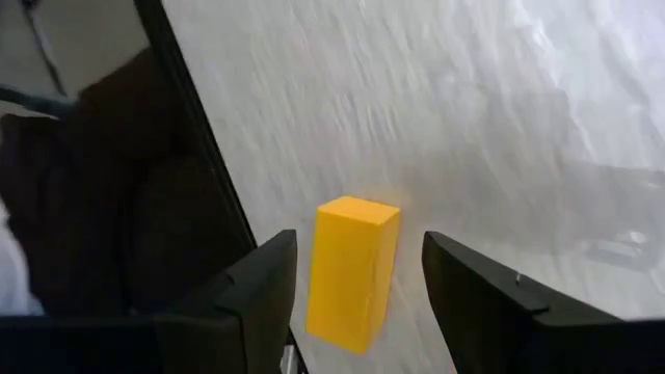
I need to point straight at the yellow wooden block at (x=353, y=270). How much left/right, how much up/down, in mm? 2 millimetres left, 25 millimetres down
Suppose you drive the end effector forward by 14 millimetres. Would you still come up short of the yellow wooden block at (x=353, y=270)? Yes
